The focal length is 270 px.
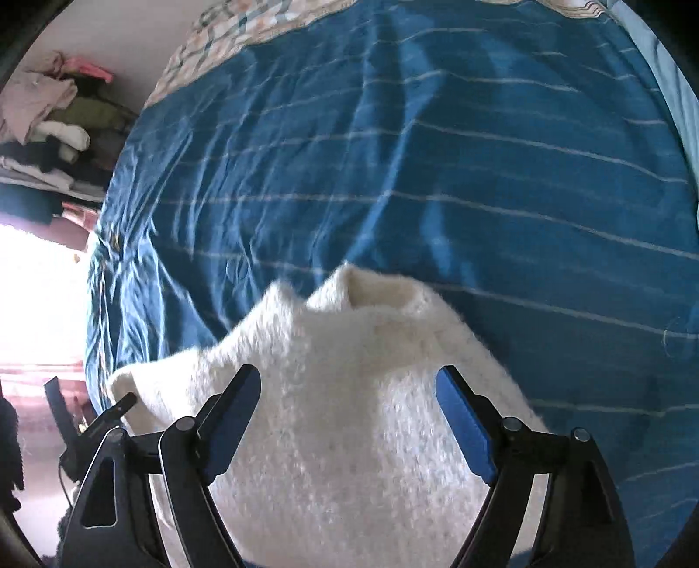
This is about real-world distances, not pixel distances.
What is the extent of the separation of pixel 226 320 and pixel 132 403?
223 millimetres

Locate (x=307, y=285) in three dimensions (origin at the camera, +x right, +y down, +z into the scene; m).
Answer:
(-0.033, -0.011, 0.227)

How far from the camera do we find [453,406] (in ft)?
0.30

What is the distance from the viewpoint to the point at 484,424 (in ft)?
0.23

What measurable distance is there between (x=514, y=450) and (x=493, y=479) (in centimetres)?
1.1

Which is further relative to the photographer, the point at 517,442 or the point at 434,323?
the point at 434,323

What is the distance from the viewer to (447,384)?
3.94 inches

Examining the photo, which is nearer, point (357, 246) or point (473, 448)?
point (473, 448)

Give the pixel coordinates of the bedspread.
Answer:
[393,175]

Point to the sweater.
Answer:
(350,415)

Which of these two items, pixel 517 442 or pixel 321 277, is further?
pixel 321 277

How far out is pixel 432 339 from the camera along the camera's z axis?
6.00 inches

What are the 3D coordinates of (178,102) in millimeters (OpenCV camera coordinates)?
(-314, -366, 324)

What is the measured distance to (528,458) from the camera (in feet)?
0.18

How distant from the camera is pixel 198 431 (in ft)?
0.22

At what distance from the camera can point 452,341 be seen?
0.15 meters

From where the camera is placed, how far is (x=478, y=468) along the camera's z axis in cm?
6.5

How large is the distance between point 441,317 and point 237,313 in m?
0.20

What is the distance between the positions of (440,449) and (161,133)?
60.0 cm
